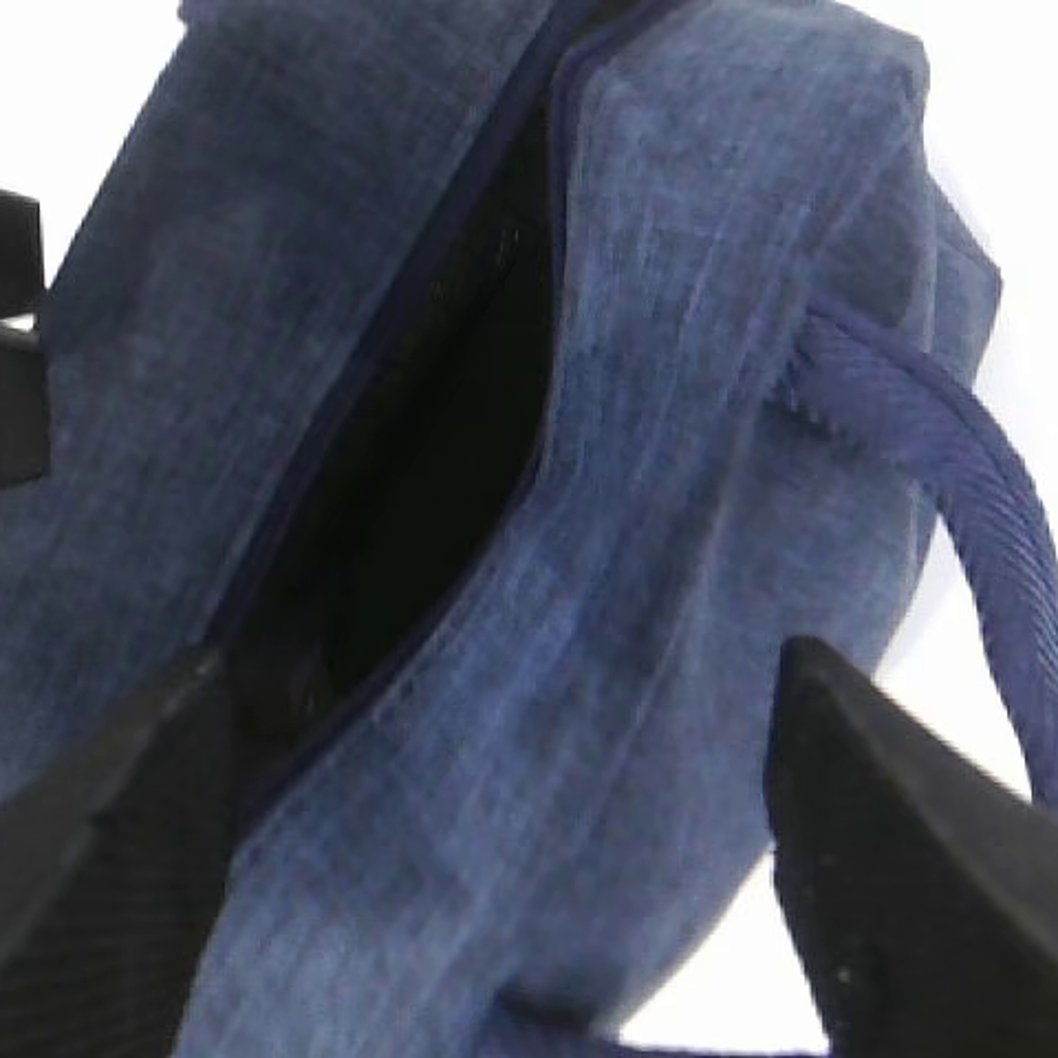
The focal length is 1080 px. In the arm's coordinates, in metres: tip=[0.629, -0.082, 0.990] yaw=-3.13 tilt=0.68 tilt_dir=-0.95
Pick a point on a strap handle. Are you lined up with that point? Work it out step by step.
Strap handle: at (986, 532)
Where the gripper would land if it went straight down: (788, 651)
Error right in the picture ≈ 0.051 m
Error up in the picture ≈ 0.021 m
Picture right, in the arm's axes = (cos(yaw), sin(yaw)) = (cos(-3.13), sin(-3.13)) = (-1.000, -0.012)
Picture up, in the arm's axes = (-sin(yaw), cos(yaw)) = (0.012, -1.000)
Move = error right × picture right + error up × picture up = 0.051 × (-1.000, -0.012) + 0.021 × (0.012, -1.000) = (-0.051, -0.022) m
New position = tip + move = (0.629, -0.082) + (-0.051, -0.022) = (0.578, -0.104) m
Length of the move = √((-0.051)² + (-0.022)²) = 0.056 m
Lined up (within 0.02 m)? 0.056 ≥ 0.02, so no
